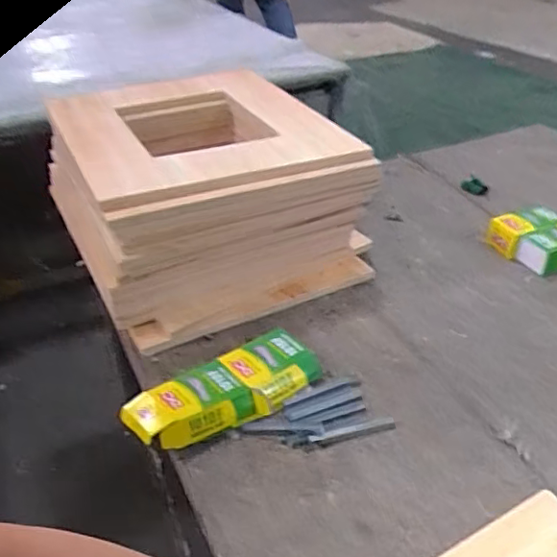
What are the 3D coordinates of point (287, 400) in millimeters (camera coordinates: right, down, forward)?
(12, 158, 769)

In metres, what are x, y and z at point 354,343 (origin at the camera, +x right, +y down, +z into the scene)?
(0.111, 0.095, 0.868)

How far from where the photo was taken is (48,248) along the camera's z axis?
1.676 metres

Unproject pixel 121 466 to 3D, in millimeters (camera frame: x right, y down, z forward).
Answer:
(-357, 427, 1352)

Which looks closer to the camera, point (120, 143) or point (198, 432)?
point (198, 432)

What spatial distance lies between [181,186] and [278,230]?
0.166 meters

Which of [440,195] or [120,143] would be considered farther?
[440,195]

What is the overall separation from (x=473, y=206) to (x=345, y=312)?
47.2 centimetres

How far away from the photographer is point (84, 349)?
1674mm

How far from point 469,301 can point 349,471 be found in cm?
40.1

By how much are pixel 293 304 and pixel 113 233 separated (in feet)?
1.011

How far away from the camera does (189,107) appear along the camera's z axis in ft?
3.461

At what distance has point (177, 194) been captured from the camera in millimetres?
781

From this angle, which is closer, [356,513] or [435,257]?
[356,513]

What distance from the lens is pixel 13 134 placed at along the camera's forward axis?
129.1 centimetres

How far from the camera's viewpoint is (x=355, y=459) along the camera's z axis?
0.703 metres

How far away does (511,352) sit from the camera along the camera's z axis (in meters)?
0.852

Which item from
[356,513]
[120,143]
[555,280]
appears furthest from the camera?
[555,280]

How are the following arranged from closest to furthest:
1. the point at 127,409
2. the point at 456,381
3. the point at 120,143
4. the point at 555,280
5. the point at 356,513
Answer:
the point at 356,513 → the point at 127,409 → the point at 456,381 → the point at 120,143 → the point at 555,280

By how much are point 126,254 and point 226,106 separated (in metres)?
0.415

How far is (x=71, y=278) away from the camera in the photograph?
175.7 cm

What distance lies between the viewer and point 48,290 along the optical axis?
175.9cm

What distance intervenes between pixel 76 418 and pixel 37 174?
1.999ft
